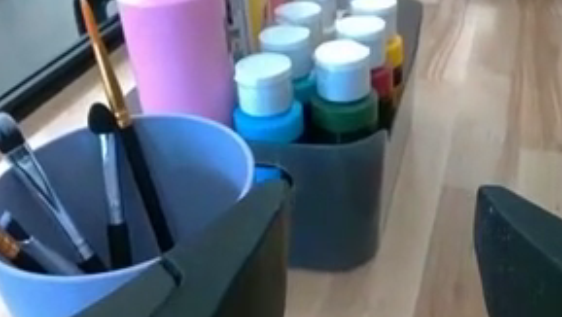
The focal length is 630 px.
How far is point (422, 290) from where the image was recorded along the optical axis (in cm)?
30.7

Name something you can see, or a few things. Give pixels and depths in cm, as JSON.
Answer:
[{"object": "cup", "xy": [156, 164], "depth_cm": 21.5}]

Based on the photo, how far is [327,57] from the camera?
301mm

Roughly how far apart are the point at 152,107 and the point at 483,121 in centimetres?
23.4

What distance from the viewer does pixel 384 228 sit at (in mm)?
346

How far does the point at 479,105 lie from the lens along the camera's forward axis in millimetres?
449

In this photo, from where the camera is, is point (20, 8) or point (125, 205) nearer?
point (125, 205)

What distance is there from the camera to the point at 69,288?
0.149m

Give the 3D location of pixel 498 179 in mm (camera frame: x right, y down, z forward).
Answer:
(132, 13, 373)

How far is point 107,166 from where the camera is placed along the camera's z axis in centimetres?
20.7

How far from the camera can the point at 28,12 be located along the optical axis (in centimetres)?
356.0

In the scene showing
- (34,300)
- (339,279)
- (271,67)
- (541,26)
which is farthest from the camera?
(541,26)

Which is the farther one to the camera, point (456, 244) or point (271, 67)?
point (456, 244)

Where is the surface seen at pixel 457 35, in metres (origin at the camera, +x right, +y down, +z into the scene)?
(0.161, -0.111, 0.556)

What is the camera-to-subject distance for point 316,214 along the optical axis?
302 mm

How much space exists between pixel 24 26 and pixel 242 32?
11.065ft

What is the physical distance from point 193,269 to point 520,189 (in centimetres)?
32.6

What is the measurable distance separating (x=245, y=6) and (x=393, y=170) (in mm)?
122
